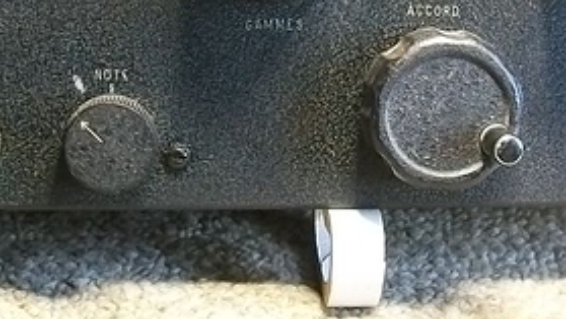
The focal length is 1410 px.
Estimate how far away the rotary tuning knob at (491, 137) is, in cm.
48.9
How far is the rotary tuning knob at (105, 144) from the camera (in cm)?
49.1
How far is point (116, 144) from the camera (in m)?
0.48
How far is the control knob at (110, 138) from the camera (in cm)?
49.1
